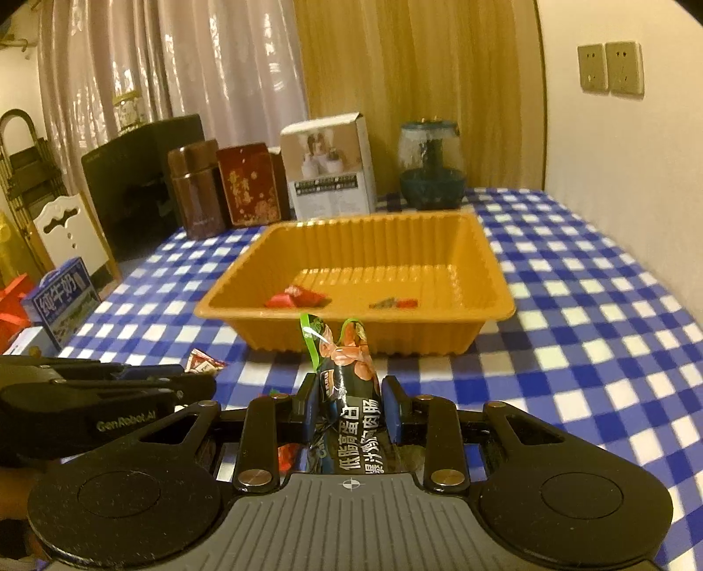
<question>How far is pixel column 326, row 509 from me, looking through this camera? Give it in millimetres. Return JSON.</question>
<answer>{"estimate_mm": 49}</answer>
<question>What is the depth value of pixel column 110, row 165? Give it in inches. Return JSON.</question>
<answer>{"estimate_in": 27.0}</answer>
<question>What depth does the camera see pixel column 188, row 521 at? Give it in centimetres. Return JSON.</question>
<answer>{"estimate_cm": 4.1}</answer>
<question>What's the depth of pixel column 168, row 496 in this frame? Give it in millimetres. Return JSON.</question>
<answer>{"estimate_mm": 46}</answer>
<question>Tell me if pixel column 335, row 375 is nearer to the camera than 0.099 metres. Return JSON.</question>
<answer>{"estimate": false}</answer>
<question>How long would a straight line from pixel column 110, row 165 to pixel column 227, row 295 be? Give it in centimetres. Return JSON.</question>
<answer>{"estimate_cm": 77.7}</answer>
